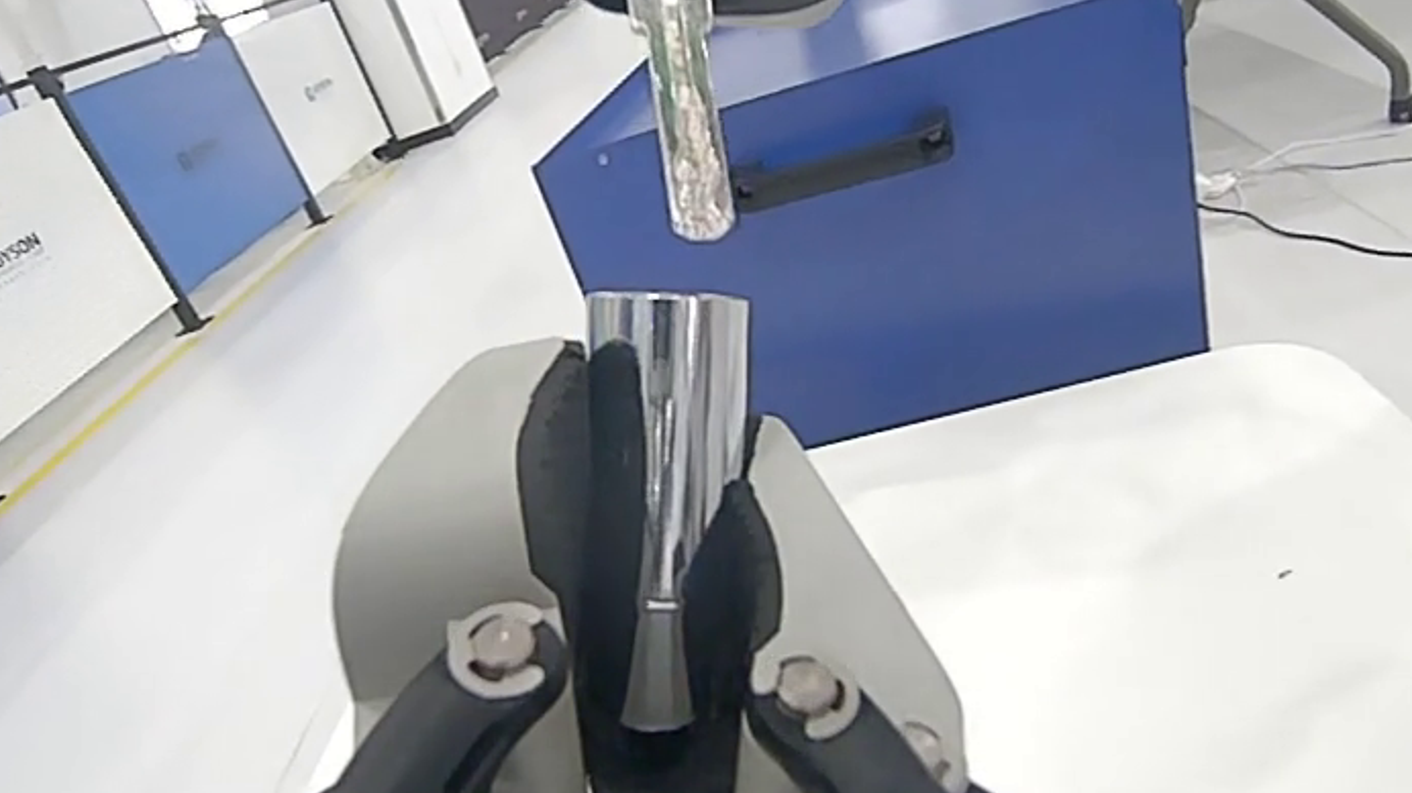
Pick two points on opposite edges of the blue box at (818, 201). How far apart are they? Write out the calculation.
Real span ≈ 40.0 cm
Opposite edges: (571, 263), (1187, 109)
Apparent span = √((1187 − 571)² + (263 − 109)²) = 635 px
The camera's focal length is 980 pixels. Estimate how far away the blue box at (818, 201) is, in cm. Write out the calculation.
Depth = focal length × real span / apparent span = 980 × 40.0 / 635 = 61.7 cm
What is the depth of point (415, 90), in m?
6.096
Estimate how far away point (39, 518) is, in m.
2.869
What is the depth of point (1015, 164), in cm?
59.0
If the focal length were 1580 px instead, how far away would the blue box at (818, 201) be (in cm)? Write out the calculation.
Depth = focal length × real span / apparent span = 1580 × 40.0 / 635 = 99.5 cm
